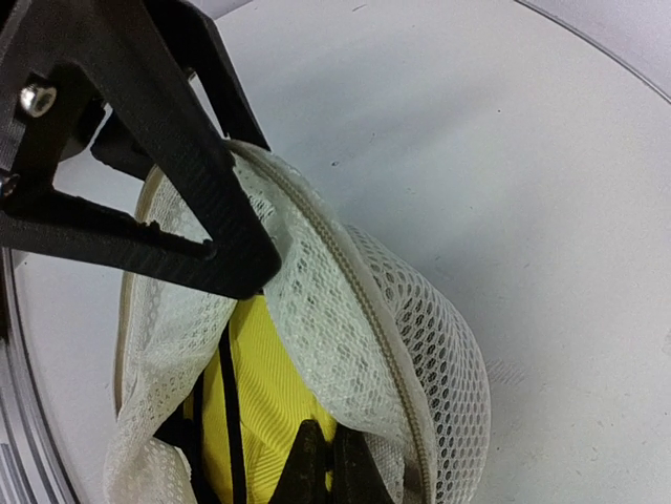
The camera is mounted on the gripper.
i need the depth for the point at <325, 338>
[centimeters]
Its depth is about 8.7 centimeters.
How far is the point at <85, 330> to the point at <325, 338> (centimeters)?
Approximately 26.3 centimeters.
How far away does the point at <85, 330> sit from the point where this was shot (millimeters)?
Close to 249 millimeters.
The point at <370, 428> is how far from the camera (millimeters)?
Its depth is about 83 millimeters.
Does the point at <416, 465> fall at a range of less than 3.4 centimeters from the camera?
nope
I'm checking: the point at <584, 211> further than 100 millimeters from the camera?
yep
